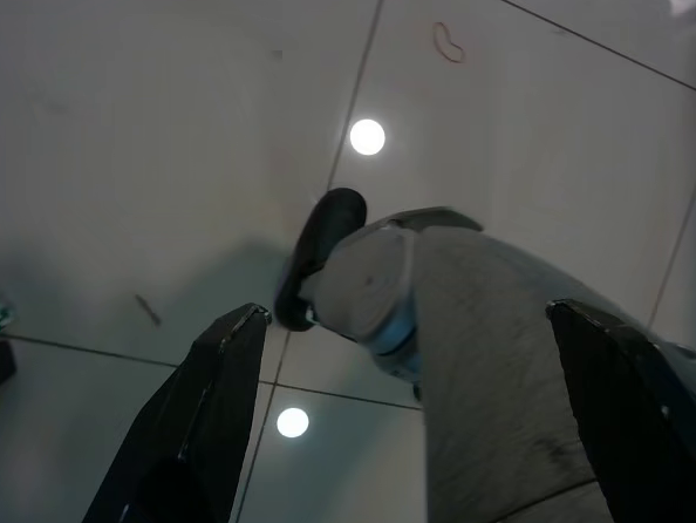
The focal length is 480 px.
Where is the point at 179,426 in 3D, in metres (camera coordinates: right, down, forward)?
(-0.025, 0.025, 0.072)

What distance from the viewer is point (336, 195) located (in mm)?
557

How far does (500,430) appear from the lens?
0.122 metres

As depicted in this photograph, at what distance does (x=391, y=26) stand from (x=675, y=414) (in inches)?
23.65

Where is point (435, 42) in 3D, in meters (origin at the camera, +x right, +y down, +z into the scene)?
(0.112, -0.279, 0.597)

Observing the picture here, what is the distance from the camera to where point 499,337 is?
0.489 ft

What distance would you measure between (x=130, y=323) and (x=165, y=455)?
1.863 feet

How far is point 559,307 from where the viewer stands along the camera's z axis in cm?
10.8

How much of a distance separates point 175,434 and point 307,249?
0.463 meters

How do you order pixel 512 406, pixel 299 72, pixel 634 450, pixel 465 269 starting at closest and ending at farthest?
pixel 634 450
pixel 512 406
pixel 465 269
pixel 299 72

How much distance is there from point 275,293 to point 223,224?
10.6 centimetres

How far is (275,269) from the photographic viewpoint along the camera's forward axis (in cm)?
60.9

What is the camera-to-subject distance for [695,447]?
0.064 metres

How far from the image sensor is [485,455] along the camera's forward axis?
120mm

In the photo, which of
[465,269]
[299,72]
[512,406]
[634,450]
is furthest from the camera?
[299,72]

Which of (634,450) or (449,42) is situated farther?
(449,42)

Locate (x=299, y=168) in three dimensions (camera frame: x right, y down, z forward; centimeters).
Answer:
(-5.9, -11.6, 59.3)

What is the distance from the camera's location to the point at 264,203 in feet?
1.942

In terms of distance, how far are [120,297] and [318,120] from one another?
0.320 m

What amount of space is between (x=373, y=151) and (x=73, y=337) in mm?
425

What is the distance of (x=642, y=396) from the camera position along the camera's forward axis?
7.5cm

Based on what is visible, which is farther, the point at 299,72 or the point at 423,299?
the point at 299,72

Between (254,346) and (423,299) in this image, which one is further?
(423,299)
